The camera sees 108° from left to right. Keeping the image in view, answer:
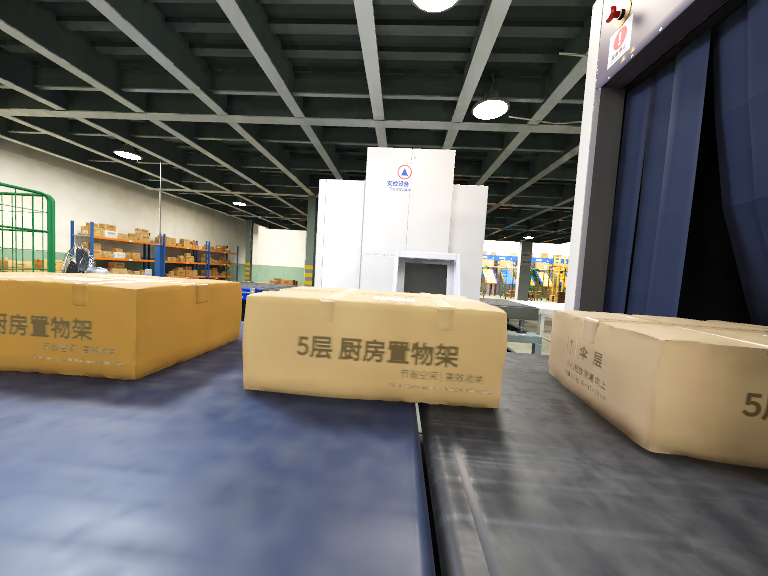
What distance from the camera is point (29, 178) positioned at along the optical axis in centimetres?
545.9

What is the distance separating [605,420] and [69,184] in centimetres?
949.4

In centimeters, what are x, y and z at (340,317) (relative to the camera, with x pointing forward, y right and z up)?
(59.4, -9.2, -6.2)

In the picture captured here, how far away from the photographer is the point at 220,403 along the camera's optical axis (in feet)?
1.831

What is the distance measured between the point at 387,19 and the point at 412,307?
3.160m

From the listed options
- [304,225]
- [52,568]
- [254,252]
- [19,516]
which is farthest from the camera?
[254,252]

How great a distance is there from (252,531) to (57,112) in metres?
6.032

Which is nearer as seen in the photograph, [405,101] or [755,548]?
[755,548]

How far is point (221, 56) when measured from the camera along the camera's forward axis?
313.5 centimetres

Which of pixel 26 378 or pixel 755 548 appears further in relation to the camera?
pixel 26 378

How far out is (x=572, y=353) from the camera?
722 mm

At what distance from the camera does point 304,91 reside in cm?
326.4

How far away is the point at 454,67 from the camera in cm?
309.1

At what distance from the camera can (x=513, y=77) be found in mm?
3120

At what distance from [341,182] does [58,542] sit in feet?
10.054

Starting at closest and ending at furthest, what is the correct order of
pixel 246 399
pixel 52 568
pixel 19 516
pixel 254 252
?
1. pixel 52 568
2. pixel 19 516
3. pixel 246 399
4. pixel 254 252

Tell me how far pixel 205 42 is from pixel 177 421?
4.026 metres

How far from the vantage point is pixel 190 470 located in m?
0.375

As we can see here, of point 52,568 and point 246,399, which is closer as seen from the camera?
point 52,568

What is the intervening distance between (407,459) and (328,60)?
3900 millimetres

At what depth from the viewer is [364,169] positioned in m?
5.675

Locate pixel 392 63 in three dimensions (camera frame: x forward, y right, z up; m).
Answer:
(3.087, 0.093, 2.462)

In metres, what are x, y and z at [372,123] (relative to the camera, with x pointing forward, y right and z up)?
(3.551, -0.145, 2.075)
